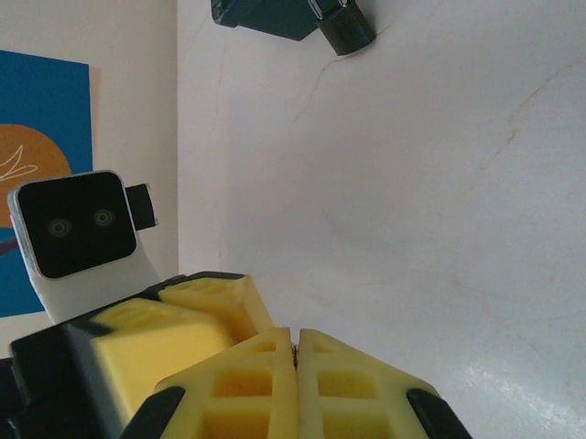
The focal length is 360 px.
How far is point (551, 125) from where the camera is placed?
153 mm

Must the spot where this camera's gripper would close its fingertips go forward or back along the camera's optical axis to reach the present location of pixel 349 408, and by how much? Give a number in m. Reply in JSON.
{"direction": "back", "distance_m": 0.035}

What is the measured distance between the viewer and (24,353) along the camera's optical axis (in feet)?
0.430

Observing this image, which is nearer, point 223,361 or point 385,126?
point 223,361

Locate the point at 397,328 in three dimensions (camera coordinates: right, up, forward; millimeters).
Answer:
(68, -70, 229)

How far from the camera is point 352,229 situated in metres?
0.261

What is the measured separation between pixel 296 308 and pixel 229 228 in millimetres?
162

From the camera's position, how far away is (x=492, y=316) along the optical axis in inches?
7.01

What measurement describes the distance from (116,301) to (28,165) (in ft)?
1.754

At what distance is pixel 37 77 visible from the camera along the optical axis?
554 millimetres

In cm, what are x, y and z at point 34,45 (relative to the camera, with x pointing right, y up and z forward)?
(-39.4, 26.8, 54.7)

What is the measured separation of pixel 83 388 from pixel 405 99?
218 mm

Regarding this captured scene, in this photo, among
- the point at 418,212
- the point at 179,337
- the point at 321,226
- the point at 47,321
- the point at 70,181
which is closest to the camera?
the point at 179,337

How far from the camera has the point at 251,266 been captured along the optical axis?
0.402 metres

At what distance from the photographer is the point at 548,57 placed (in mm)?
153

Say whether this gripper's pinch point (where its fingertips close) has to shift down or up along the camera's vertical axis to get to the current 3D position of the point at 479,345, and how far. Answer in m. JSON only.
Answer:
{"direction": "down", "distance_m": 0.031}

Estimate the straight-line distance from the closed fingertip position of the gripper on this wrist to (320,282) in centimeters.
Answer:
20.5

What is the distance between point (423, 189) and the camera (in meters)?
0.209

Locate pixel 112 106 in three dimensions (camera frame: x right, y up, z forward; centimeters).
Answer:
(-30.7, 19.4, 61.3)

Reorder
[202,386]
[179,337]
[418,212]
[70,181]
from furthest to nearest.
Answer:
[418,212], [70,181], [179,337], [202,386]

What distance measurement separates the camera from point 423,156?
0.681 ft

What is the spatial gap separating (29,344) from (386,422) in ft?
0.449

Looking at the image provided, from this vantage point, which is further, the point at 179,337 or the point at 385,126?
the point at 385,126

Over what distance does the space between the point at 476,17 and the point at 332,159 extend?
12.7 centimetres

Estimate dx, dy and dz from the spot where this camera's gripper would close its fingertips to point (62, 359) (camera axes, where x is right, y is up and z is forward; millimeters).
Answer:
(-90, -21, 44)

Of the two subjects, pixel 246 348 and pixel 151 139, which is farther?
pixel 151 139

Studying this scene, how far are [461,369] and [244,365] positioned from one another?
0.545 ft
